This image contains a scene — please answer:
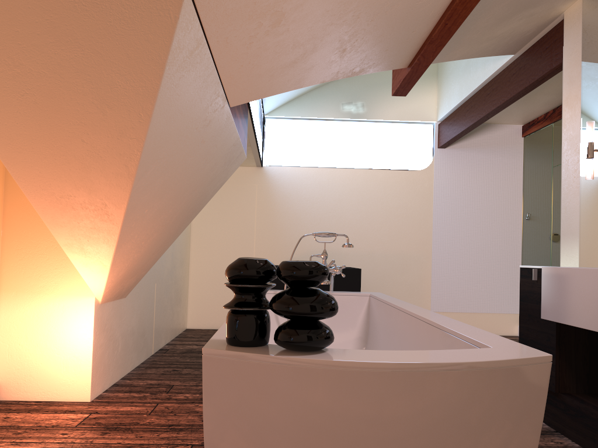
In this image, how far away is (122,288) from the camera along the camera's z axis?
3.26 m

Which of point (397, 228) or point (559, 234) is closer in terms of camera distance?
point (559, 234)

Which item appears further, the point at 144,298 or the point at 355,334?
the point at 144,298

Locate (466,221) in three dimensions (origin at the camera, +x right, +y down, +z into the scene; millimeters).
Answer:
(1975, -275, 6109)

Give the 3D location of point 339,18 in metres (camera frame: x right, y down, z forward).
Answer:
(0.16, -0.91, 2.07)

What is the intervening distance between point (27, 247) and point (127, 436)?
4.18 feet

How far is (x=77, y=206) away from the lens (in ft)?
7.17

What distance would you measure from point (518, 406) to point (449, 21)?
204cm

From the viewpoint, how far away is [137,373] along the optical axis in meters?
3.72

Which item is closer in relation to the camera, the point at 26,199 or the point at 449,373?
the point at 449,373

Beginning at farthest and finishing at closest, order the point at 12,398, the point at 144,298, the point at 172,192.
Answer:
the point at 144,298 → the point at 12,398 → the point at 172,192

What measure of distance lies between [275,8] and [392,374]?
1.27m

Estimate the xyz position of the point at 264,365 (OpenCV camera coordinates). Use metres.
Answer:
(-0.07, 0.26, 1.10)

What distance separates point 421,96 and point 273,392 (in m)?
5.70

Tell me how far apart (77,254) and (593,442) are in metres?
2.59

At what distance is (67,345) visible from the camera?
9.74 feet

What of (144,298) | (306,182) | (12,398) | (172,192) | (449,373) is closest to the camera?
(449,373)

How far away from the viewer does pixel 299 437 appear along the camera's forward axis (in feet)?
3.66

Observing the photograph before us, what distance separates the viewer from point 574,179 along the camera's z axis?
3.20m

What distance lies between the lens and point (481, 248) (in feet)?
20.0

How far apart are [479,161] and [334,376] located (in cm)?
563

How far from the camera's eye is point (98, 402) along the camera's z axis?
298 centimetres

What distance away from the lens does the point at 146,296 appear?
4133 millimetres
